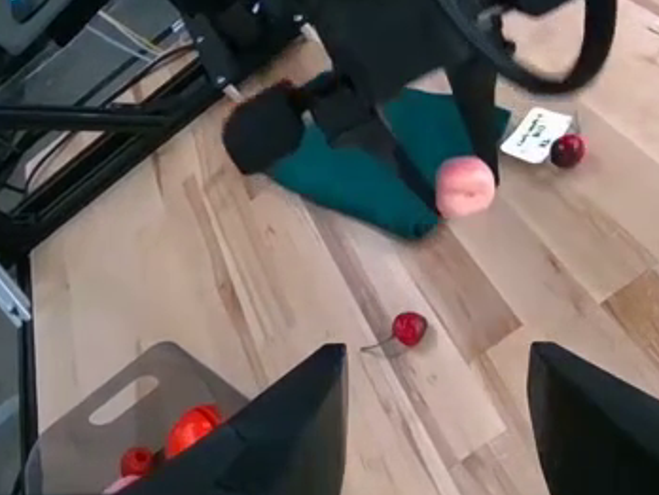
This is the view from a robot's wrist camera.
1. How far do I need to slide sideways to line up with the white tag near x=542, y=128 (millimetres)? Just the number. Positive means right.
103
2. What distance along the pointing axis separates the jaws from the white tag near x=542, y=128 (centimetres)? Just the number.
37
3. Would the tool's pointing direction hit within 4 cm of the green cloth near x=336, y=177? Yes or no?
no
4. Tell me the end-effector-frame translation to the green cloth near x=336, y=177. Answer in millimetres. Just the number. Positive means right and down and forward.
[-57, 62, 422]
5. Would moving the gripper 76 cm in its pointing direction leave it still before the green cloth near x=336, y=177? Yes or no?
no
